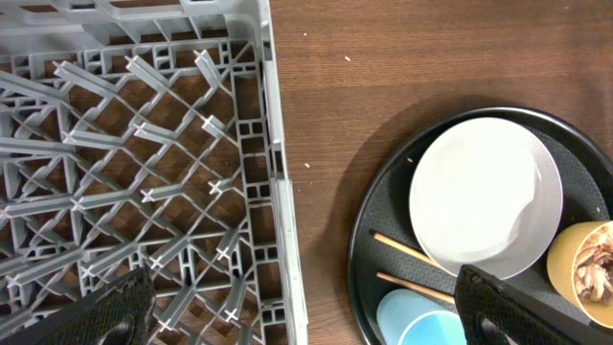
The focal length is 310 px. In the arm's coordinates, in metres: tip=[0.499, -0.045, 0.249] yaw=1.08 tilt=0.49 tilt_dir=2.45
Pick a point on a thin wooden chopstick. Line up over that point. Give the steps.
Thin wooden chopstick: pixel (418, 287)
Going straight down, the gripper lands at: (286, 219)
Error right in the image ~ 0.157 m
Error up in the image ~ -0.092 m
Image right, in the arm's axes = (cos(yaw), sin(yaw)) = (cos(1.08), sin(1.08)) = (0.471, 0.882)
Image up, in the arm's axes = (-sin(yaw), cos(yaw)) = (-0.882, 0.471)
Move = error right * image right + error up * image up = 0.157 * (0.471, 0.882) + (-0.092) * (-0.882, 0.471) = (0.155, 0.095) m
Target = tip + move = (0.499, -0.045) + (0.155, 0.095) = (0.654, 0.050) m
Length of the move = sqrt(0.155**2 + 0.095**2) = 0.182 m
Already lined up (within 0.02 m)? 0.182 >= 0.02, so no
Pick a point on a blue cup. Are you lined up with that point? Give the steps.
Blue cup: pixel (414, 311)
Going straight down, the gripper lands at: (286, 219)
Error right in the image ~ 0.121 m
Error up in the image ~ -0.091 m
Image right, in the arm's axes = (cos(yaw), sin(yaw)) = (cos(1.08), sin(1.08)) = (0.471, 0.882)
Image up, in the arm's axes = (-sin(yaw), cos(yaw)) = (-0.882, 0.471)
Move = error right * image right + error up * image up = 0.121 * (0.471, 0.882) + (-0.091) * (-0.882, 0.471) = (0.137, 0.064) m
Target = tip + move = (0.499, -0.045) + (0.137, 0.064) = (0.636, 0.019) m
Length of the move = sqrt(0.137**2 + 0.064**2) = 0.151 m
Lined up (within 0.02 m)? 0.151 >= 0.02, so no
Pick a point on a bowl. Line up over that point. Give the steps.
Bowl: pixel (486, 193)
Going straight down, the gripper lands at: (286, 219)
Error right in the image ~ 0.241 m
Error up in the image ~ 0.019 m
Image right, in the arm's axes = (cos(yaw), sin(yaw)) = (cos(1.08), sin(1.08)) = (0.471, 0.882)
Image up, in the arm's axes = (-sin(yaw), cos(yaw)) = (-0.882, 0.471)
Move = error right * image right + error up * image up = 0.241 * (0.471, 0.882) + 0.019 * (-0.882, 0.471) = (0.097, 0.222) m
Target = tip + move = (0.499, -0.045) + (0.097, 0.222) = (0.596, 0.177) m
Length of the move = sqrt(0.097**2 + 0.222**2) = 0.242 m
Already lined up (within 0.02 m)? 0.242 >= 0.02, so no
